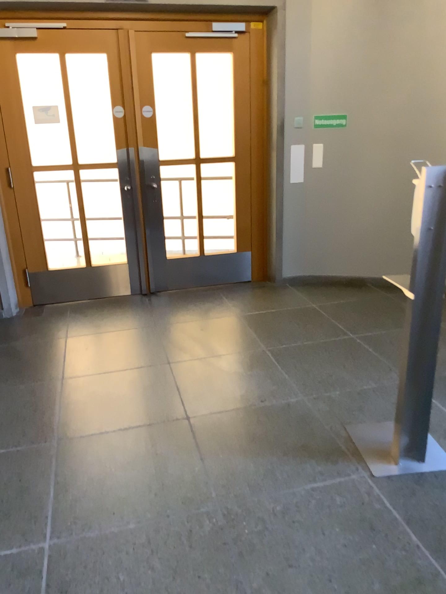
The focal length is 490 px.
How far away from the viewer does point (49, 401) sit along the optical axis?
114 inches

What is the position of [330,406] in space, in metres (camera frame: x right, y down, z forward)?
(0.61, 0.65, 2.77)

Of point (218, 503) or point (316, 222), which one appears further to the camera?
point (316, 222)

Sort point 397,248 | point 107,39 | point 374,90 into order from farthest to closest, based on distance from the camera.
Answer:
point 397,248 > point 374,90 > point 107,39

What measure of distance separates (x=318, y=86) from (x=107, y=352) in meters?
2.90

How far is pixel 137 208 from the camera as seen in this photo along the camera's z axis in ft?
14.5

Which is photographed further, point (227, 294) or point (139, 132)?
point (227, 294)

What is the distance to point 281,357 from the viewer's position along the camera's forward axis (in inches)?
132

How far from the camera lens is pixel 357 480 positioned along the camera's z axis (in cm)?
220

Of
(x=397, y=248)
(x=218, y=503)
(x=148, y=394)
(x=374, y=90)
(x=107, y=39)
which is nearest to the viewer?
(x=218, y=503)

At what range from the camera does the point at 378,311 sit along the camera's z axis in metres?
4.00

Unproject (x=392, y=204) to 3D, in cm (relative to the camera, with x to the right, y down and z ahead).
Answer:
(158, -80, 455)

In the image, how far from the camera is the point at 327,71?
14.0 feet

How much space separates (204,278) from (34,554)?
319 centimetres

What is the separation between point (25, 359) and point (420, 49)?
390cm

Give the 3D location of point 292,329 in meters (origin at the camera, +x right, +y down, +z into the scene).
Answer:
(0.54, 0.30, 3.78)

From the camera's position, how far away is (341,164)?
448cm

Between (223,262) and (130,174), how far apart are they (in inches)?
47.4

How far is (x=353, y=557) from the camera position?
182 centimetres

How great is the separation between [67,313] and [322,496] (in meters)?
2.84

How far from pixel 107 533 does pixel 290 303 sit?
270 cm

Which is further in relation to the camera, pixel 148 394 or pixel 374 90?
pixel 374 90

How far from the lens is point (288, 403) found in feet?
9.22
